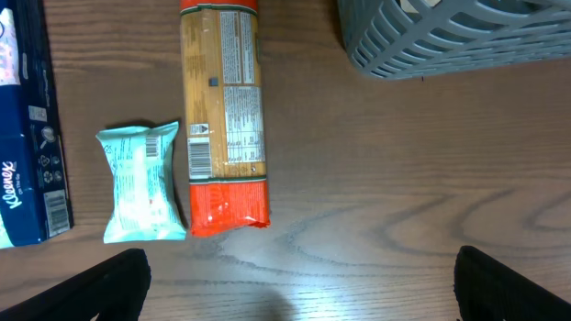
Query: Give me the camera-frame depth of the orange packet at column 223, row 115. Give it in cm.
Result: 31.1 cm
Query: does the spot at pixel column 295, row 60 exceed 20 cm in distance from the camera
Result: yes
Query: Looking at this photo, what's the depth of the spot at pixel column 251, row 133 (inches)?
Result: 12.5 in
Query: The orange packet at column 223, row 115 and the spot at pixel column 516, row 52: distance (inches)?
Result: 10.1 in
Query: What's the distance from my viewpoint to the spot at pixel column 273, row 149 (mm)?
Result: 349 mm
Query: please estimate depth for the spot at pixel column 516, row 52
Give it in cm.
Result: 22.1 cm
